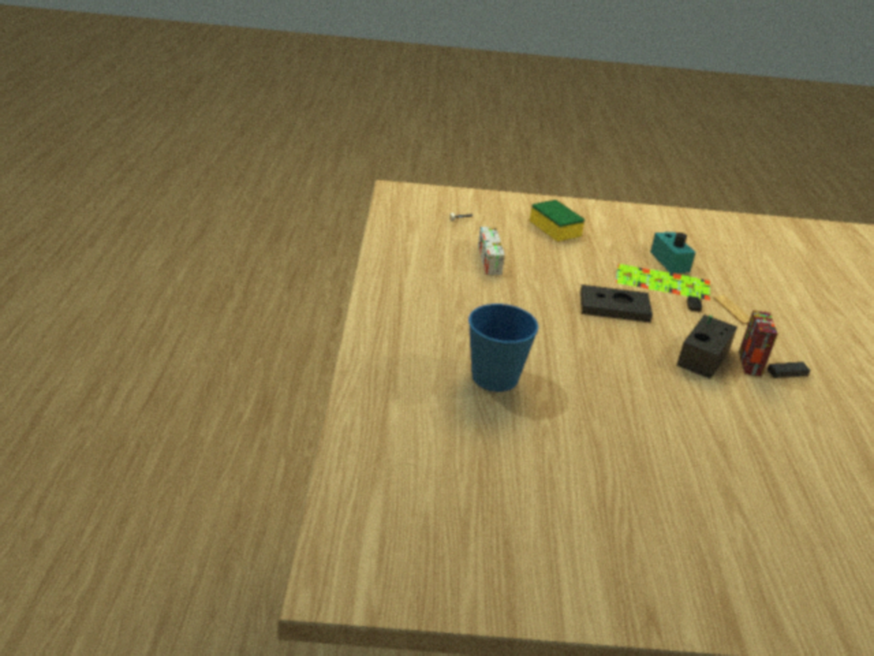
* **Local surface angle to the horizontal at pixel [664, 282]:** 9 deg
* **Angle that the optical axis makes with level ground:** 34 deg
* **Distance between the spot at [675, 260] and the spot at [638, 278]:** 7.2 centimetres
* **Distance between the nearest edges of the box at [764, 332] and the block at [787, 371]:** 0.9 centimetres
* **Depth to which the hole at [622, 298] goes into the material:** 0.9 centimetres
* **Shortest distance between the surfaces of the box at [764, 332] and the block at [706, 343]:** 1.1 centimetres
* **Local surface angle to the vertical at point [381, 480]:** 90 deg
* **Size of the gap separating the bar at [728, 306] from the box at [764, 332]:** 7.7 centimetres
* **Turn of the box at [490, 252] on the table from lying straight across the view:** 85 deg
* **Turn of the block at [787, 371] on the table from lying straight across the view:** 12 deg
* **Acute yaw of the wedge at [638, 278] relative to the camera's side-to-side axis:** 13 deg
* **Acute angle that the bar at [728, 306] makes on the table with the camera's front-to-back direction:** 23 deg
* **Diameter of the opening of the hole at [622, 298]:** 3.2 centimetres
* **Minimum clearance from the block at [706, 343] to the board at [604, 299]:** 6.8 centimetres
